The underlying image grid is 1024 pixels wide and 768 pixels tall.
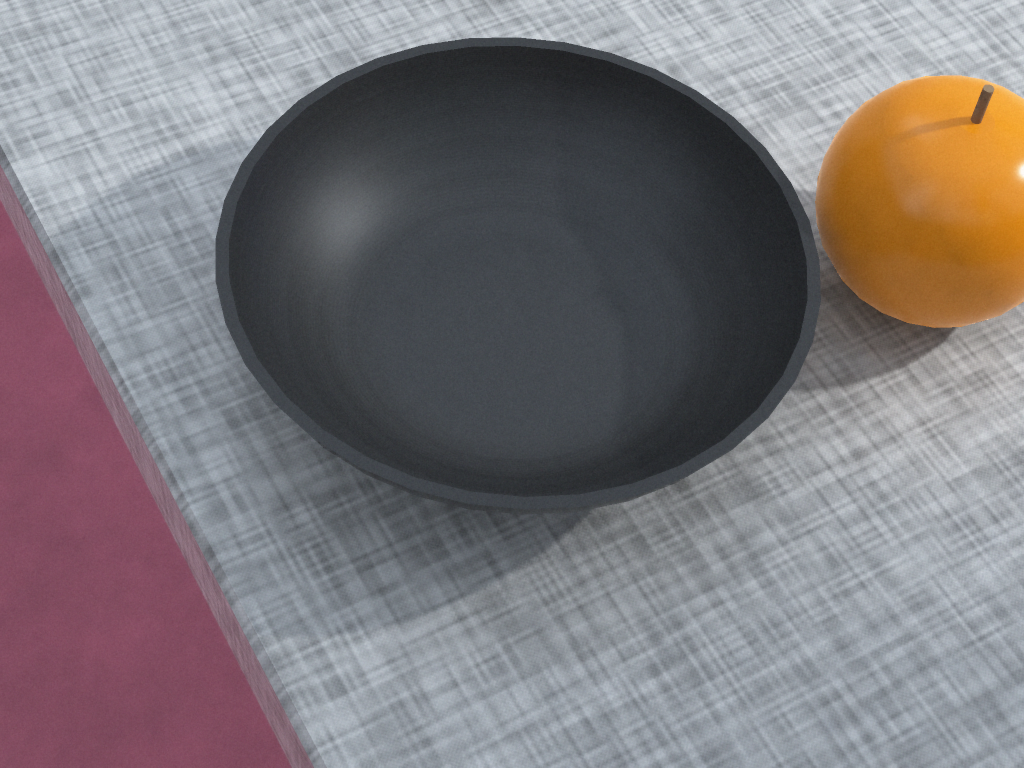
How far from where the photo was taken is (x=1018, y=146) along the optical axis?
0.405 metres

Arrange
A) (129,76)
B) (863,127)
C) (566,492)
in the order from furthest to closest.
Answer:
(129,76) → (863,127) → (566,492)

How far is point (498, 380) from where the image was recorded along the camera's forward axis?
42.0 cm

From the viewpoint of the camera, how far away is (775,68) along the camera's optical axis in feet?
1.614

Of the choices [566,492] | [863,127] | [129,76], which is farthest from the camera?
[129,76]

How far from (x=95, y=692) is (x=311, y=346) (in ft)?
2.560

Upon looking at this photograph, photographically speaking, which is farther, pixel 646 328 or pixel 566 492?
pixel 646 328

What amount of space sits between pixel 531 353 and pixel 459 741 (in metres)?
0.099

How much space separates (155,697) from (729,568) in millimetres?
801

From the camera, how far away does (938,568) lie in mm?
403

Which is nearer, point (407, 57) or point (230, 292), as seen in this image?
point (230, 292)

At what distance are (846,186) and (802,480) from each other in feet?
0.225

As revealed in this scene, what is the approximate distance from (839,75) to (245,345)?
0.198m

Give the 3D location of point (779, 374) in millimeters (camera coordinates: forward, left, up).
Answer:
(392, -58, 2)

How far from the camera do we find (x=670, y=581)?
0.396 meters

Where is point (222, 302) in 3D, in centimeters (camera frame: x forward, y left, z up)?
(39.0, 6.3, 1.8)

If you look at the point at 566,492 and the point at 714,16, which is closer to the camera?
the point at 566,492

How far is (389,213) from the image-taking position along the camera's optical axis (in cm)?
44.2

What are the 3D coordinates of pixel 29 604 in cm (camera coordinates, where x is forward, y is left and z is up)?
(116.7, 31.4, -14.3)

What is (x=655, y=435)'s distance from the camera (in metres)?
0.407

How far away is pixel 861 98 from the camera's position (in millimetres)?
487

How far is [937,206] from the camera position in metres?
0.401
